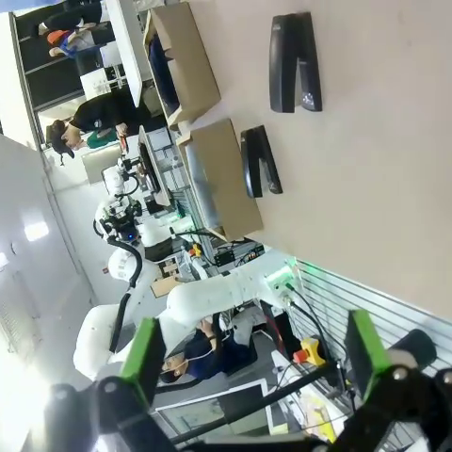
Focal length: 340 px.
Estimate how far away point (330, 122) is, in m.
0.371
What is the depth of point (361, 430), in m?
0.076
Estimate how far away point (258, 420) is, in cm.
116.8
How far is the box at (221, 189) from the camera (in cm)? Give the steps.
Physical span ≈ 23.4 cm
Edge pixels: (202, 128), (237, 237)
Apparent span = sqrt((237 - 202)^2 + (237 - 128)^2) = 114 px
Depth = focal length * physical span / apparent span = 340 * 23.4 / 114 = 69.8 cm
